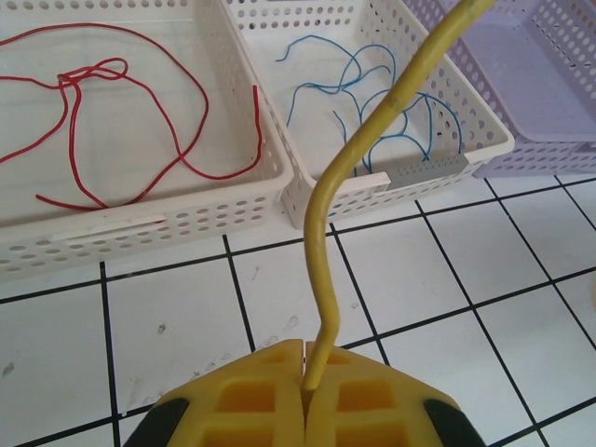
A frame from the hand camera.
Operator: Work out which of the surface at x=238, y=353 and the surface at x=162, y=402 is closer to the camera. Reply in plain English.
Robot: In this photo, of the surface at x=238, y=353 and the surface at x=162, y=402, the one closer to the camera is the surface at x=162, y=402.
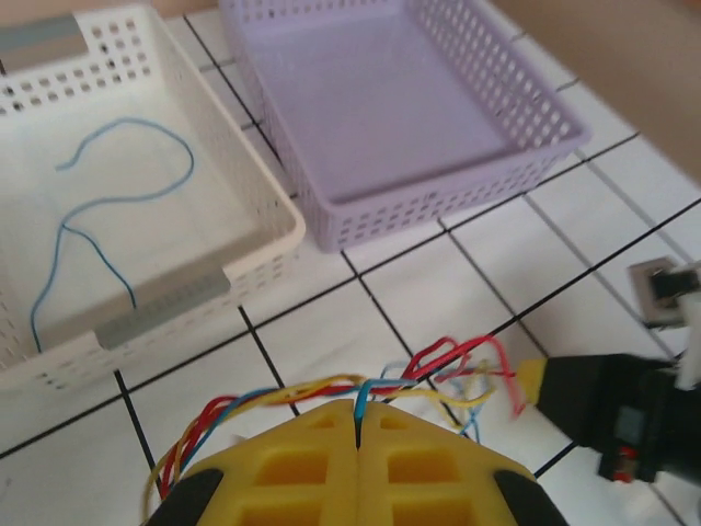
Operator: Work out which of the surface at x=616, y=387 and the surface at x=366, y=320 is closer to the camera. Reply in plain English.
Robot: In this photo, of the surface at x=616, y=387 and the surface at x=366, y=320, the one closer to the camera is the surface at x=616, y=387.
